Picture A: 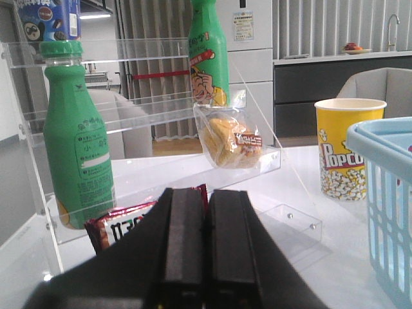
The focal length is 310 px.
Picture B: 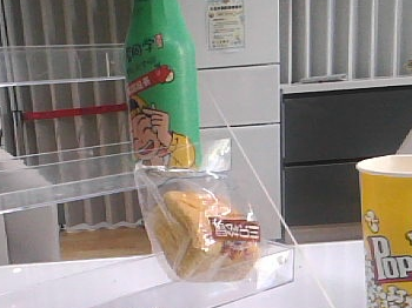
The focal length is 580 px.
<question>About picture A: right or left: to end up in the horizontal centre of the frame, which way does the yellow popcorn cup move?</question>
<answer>left</answer>
